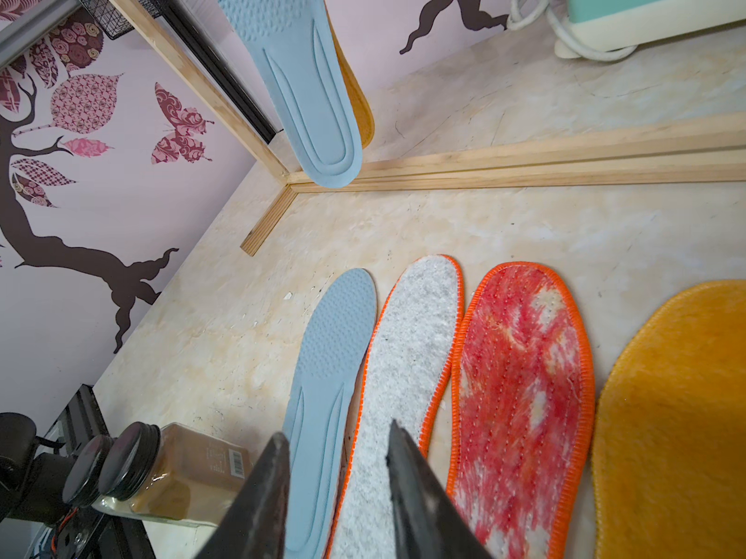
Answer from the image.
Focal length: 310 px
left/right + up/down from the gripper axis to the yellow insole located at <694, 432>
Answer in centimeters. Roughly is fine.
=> 16 cm to the right; 3 cm down
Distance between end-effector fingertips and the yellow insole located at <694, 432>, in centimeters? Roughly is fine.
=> 16 cm
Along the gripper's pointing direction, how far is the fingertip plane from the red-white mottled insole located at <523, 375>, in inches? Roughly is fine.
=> 3 in
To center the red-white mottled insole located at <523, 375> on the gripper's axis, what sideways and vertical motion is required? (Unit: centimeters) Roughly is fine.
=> 11 cm to the right; 5 cm down
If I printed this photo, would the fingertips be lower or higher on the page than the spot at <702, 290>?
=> lower
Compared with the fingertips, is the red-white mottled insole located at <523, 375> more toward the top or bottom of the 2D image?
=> top
